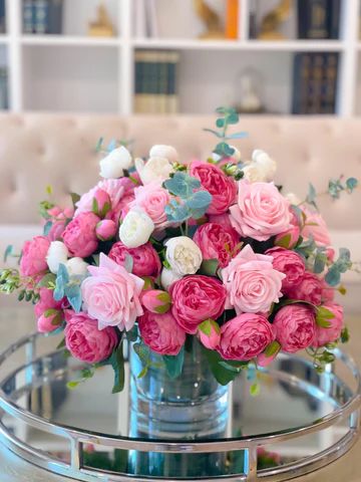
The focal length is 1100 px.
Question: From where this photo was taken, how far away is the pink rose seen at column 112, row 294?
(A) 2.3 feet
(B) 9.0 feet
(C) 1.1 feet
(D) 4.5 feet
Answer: (D) 4.5 feet

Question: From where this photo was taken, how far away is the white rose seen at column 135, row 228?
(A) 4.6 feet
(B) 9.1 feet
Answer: (A) 4.6 feet

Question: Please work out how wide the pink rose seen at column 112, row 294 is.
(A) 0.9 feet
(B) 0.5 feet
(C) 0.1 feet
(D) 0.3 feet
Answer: (D) 0.3 feet

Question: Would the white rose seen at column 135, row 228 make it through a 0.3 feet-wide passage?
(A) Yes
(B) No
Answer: (A) Yes

